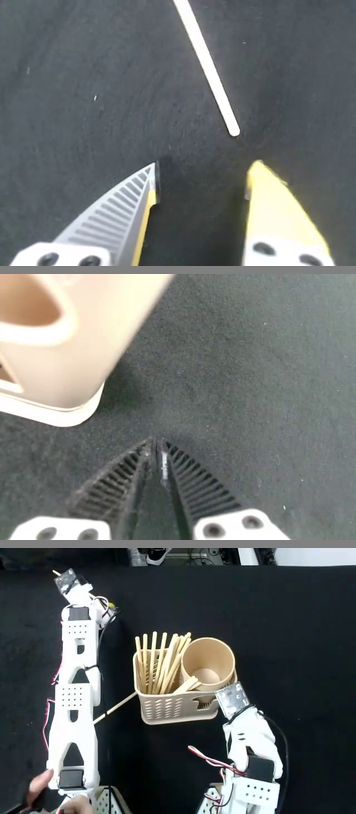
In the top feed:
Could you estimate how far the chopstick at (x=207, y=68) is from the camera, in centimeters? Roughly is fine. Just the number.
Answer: 14
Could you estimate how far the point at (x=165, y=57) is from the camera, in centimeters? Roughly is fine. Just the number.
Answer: 14
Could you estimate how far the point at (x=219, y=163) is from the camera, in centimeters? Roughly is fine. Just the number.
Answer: 14
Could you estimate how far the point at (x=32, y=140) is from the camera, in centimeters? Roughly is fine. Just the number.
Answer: 12
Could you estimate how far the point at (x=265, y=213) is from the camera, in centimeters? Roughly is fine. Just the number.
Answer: 9
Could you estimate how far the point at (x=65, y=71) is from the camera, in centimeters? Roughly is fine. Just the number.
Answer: 12
